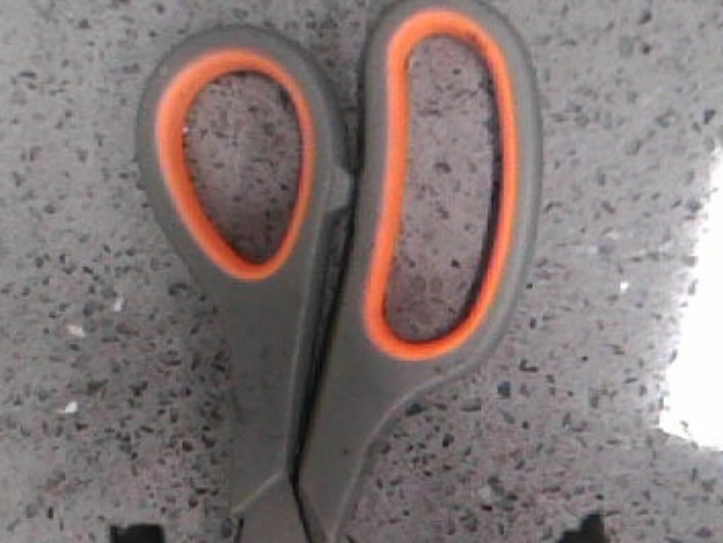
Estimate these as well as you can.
What distance is the surface at [193, 304] from the camera at?
Answer: 20.6 cm
What distance is the surface at [166, 171] from the camera at?
Answer: 19.6 cm
Checking: how far is the surface at [166, 171] from the surface at [232, 449]?
Answer: 5.7 cm
